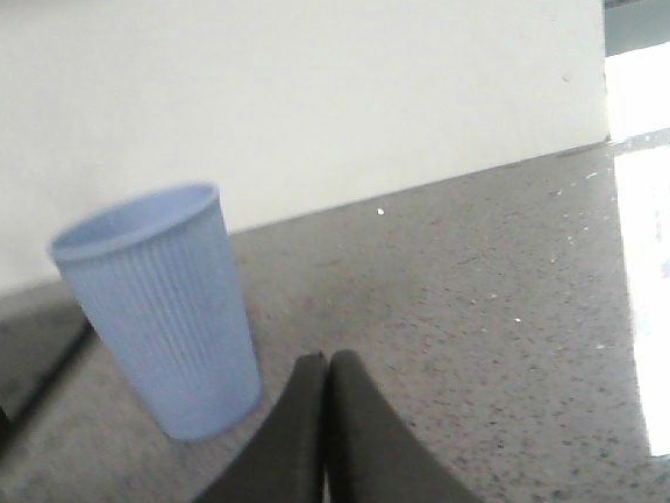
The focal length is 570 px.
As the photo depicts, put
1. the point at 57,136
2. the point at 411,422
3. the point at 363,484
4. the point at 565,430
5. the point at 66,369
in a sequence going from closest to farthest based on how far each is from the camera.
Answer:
1. the point at 363,484
2. the point at 565,430
3. the point at 411,422
4. the point at 66,369
5. the point at 57,136

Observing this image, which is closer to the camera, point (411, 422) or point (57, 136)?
point (411, 422)

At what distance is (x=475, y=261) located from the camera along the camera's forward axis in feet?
1.237

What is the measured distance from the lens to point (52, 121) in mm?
552

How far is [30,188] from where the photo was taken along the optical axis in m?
0.577

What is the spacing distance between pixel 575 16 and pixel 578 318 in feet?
1.068

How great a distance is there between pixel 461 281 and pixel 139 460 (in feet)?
0.676

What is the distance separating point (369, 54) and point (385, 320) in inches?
11.73

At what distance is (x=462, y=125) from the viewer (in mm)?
549

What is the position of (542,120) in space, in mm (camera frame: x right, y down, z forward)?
(196, -124, 539)

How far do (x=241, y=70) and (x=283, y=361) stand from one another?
0.322 m

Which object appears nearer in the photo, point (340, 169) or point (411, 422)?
point (411, 422)

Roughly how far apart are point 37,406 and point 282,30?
0.367 metres

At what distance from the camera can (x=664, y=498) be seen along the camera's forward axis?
188 millimetres

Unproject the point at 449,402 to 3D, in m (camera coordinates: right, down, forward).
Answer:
(0.051, 0.067, 0.255)

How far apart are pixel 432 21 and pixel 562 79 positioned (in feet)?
0.427

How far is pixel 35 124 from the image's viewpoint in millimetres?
553

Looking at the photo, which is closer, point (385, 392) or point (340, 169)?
point (385, 392)

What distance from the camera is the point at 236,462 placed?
75mm

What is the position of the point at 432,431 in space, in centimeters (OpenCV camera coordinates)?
(4.1, 7.5, 24.1)

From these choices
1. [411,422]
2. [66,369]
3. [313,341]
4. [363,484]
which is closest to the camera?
[363,484]

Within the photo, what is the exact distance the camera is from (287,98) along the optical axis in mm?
544

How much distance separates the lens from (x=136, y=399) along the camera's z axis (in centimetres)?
31.8
